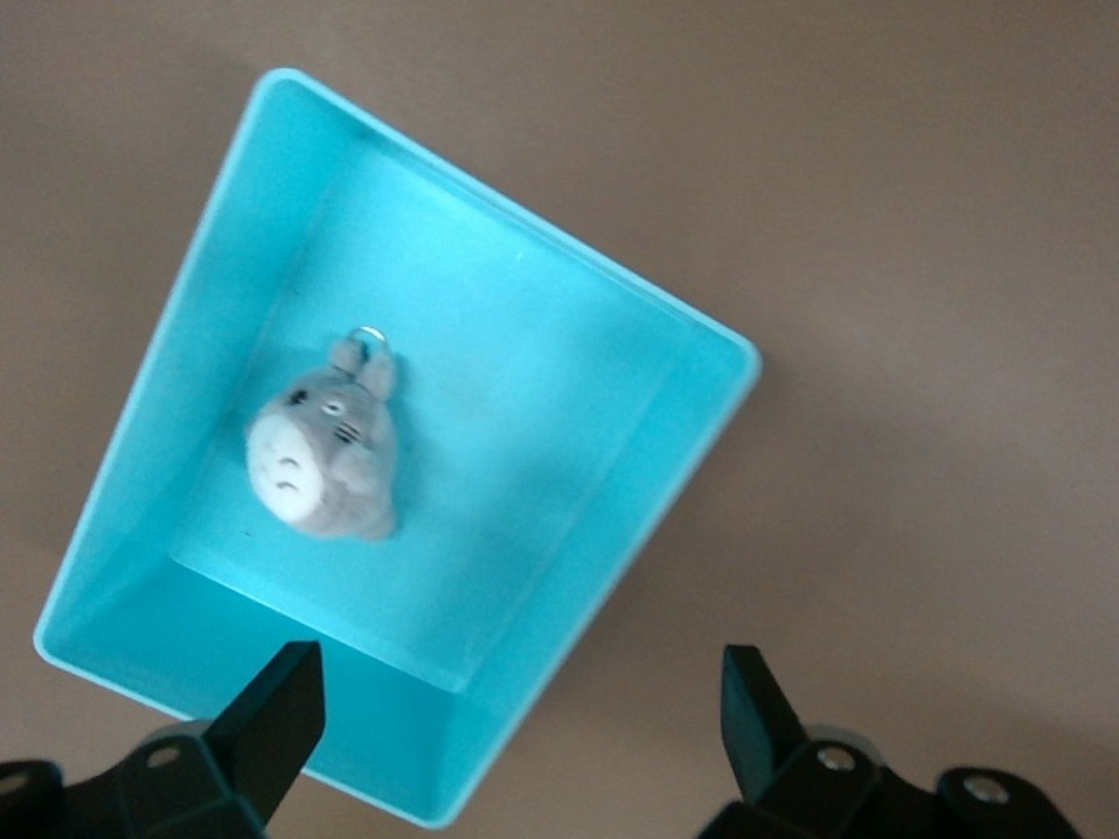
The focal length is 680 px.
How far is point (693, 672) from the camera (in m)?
0.470
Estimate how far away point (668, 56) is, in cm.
35.9
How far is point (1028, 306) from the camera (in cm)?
39.8
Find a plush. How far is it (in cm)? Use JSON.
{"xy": [322, 460], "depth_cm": 34.5}
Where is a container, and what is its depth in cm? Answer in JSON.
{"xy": [525, 436], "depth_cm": 41.9}
